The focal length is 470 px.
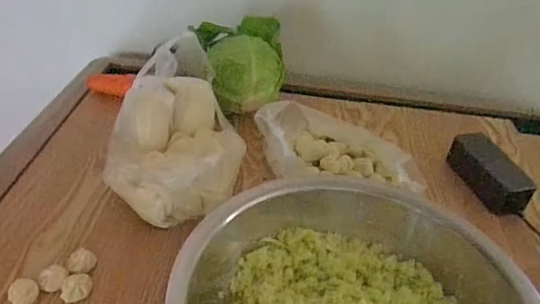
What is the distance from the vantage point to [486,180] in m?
0.69

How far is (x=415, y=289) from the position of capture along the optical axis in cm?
51.2

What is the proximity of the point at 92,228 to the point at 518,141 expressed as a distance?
2.290 ft

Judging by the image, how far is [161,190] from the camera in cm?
56.3

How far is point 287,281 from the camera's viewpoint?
51.3cm

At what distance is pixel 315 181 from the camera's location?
0.54 metres

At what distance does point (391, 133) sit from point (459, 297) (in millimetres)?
362

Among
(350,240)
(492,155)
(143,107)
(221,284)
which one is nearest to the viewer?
(221,284)

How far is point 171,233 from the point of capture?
0.58m

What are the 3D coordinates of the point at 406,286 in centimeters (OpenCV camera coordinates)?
(14.8, 14.6, 51.5)

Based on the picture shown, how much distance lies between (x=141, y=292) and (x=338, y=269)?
0.22m

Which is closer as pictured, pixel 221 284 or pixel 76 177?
pixel 221 284

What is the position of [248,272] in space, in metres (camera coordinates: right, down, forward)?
(-0.023, 0.130, 0.514)

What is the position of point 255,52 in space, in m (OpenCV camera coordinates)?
(-0.022, -0.157, 0.752)

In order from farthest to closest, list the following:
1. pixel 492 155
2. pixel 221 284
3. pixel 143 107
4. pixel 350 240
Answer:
pixel 492 155
pixel 143 107
pixel 350 240
pixel 221 284

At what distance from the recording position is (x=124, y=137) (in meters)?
0.61

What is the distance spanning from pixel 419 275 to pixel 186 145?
0.33m

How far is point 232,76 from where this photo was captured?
75.3 centimetres

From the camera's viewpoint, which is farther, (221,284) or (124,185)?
(124,185)

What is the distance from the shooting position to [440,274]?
0.53 meters

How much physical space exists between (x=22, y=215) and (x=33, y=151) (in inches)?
5.43

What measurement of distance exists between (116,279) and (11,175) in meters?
0.24

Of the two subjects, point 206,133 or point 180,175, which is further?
point 206,133
